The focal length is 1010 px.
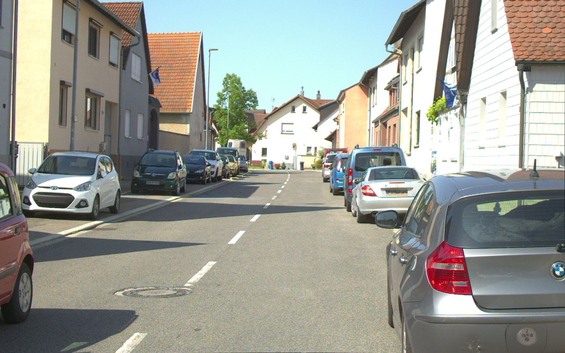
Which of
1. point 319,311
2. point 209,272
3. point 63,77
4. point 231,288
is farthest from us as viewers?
point 63,77

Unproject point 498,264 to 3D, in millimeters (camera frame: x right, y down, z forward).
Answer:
(1225, 513, 5671)

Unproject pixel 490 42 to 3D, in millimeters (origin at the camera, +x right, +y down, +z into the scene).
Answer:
(5099, -3149, 24433)

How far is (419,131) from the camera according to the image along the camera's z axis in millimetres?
43233

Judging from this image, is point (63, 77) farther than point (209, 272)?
Yes

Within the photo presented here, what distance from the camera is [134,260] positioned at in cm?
1480

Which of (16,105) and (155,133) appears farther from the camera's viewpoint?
(155,133)

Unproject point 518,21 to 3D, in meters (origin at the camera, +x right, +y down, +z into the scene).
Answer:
(4.66, -2.94, 19.76)

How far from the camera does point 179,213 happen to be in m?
26.3

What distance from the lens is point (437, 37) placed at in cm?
3725

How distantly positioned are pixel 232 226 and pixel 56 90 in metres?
14.0

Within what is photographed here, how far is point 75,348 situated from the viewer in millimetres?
8174

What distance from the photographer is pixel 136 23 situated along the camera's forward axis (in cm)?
4947

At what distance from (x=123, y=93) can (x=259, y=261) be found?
102 ft

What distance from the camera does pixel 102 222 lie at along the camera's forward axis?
22224 mm

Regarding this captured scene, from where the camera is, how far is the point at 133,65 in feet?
153

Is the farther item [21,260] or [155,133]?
[155,133]

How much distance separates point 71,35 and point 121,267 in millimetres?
22504

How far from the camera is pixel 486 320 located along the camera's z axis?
5.67m

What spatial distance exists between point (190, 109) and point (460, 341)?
70463 mm

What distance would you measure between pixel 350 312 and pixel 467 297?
14.2 ft

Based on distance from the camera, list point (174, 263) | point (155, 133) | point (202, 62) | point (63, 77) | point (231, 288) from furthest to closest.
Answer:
point (202, 62), point (155, 133), point (63, 77), point (174, 263), point (231, 288)

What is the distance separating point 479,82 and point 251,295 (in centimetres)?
1621
